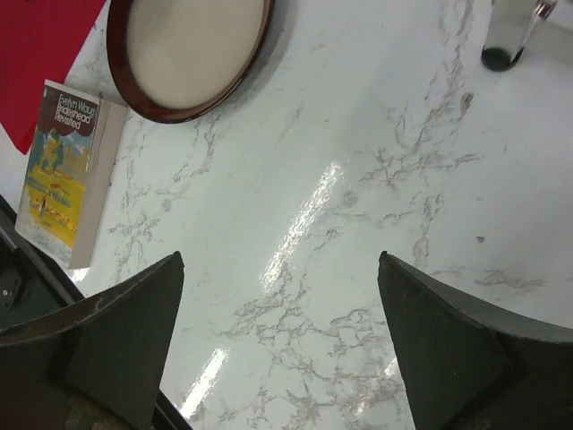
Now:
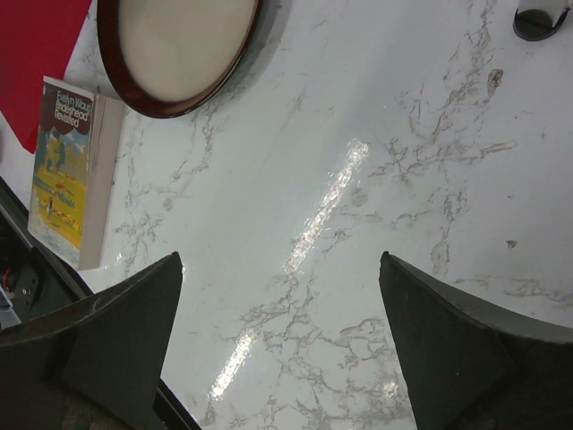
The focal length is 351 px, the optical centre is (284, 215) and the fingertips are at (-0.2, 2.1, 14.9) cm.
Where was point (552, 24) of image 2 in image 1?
[511, 59]
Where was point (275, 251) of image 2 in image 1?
[271, 249]
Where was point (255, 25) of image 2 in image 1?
[262, 45]
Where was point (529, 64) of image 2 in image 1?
[494, 90]
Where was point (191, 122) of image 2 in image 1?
[193, 128]
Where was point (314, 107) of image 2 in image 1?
[311, 118]
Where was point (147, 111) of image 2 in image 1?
[151, 116]
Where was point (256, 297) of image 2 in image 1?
[251, 293]
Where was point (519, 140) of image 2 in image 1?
[486, 152]
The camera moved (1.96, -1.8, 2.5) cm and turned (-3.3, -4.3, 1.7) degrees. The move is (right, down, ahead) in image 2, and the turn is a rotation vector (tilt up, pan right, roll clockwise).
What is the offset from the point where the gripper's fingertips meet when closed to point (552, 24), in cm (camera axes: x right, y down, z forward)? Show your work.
Same point in image 1: (511, 59)
Lens distortion: small
Without the rotation = (511, 59) rotated by (3.3, 4.3, -1.7) degrees = (552, 17)
Parallax in y = 17 - 24 = -7 px, too small to triangulate
Estimated depth: about 18.3 cm
Right of the camera: about 14.1 cm
Down from the camera: about -10.1 cm
Offset = (right, down, depth) - fingertips = (14.1, -10.1, 18.3) - (-0.2, 2.1, 14.9) = (14.3, -12.2, 3.4) cm
Would the fingertips close on that exact spot? no
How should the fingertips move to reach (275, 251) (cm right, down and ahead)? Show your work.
Same point in image 1: (271, 249)
Lens distortion: small
Without the rotation = (271, 249) rotated by (3.3, 4.3, -1.7) degrees = (298, 229)
Parallax in x = 298 - 275 = 23 px
Pixels from centre = 298 - 284 = 14 px
Depth = (focal length * move right - pixels from centre * move ahead) / parallax = (351 * 1.96 - 14 * 2.5) / 23 = (687.96 - 35) / 23 = 652.96 / 23 = 28.4 cm
Right of the camera = (x - centre x) * depth / focal length = (275 - 284) * 28.4 / 351 = -0.7 cm
Down from the camera = (y - centre y) * depth / focal length = (251 - 215) * 28.4 / 351 = 2.9 cm
Offset = (right, down, depth) - fingertips = (-0.7, 2.9, 28.4) - (-0.2, 2.1, 14.9) = (-0.5, 0.8, 13.5) cm
Would the fingertips close on that exact spot? no
